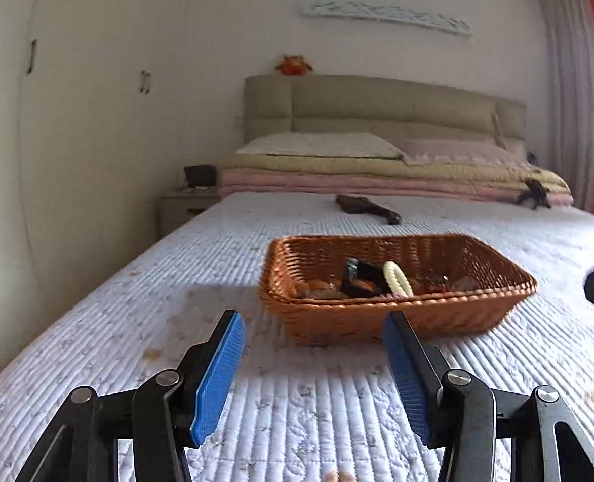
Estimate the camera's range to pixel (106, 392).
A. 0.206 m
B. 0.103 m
A
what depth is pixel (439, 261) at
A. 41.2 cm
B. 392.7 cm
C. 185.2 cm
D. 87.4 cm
A
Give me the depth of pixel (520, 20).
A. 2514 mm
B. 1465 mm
B
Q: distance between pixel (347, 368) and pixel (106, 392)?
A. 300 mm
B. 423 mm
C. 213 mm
C
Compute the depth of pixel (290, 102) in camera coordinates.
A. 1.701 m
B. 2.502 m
A
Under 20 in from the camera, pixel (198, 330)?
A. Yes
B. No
A
